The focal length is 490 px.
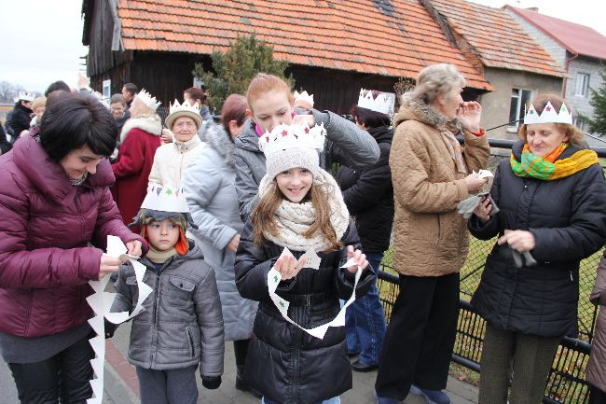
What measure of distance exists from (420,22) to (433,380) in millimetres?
16728

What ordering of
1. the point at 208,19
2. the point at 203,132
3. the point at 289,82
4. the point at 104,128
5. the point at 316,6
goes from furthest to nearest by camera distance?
the point at 316,6
the point at 208,19
the point at 289,82
the point at 203,132
the point at 104,128

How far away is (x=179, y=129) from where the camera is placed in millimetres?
4621

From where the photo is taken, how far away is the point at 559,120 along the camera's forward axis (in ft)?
8.23

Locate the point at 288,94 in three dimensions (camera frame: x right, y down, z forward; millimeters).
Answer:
(-78, -580, 2625)

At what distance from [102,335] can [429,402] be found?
2.17 m

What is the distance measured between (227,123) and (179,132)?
1599 millimetres

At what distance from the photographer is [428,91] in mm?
2928

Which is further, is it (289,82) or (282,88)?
(289,82)

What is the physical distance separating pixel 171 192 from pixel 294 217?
0.75 meters

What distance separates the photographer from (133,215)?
5262 mm

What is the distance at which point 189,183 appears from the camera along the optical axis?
119 inches

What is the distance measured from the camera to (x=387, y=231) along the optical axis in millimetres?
3627

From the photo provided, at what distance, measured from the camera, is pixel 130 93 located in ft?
26.3

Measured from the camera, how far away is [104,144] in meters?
2.16

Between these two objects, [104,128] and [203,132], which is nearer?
[104,128]

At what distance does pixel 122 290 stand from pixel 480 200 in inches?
79.8

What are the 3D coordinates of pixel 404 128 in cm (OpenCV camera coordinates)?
(60, -44, 288)

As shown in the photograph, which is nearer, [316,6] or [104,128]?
[104,128]

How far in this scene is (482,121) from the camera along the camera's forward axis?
57.2 ft

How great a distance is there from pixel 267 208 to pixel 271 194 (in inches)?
3.0

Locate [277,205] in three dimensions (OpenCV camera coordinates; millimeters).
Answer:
(-123, 18, 2322)

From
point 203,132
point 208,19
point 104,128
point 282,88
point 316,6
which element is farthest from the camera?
point 316,6
